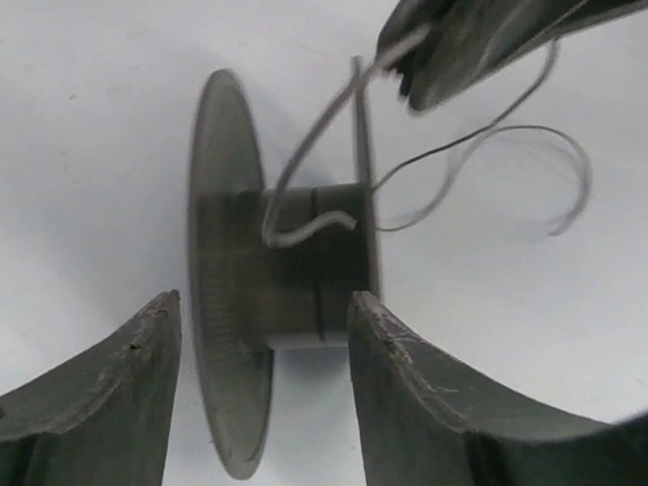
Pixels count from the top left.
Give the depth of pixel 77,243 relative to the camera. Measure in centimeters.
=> 41
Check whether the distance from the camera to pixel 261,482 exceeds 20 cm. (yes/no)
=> yes
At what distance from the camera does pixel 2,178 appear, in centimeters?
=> 43
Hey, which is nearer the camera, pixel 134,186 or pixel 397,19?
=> pixel 397,19
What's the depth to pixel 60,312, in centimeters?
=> 40
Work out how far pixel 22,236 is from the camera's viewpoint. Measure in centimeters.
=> 41
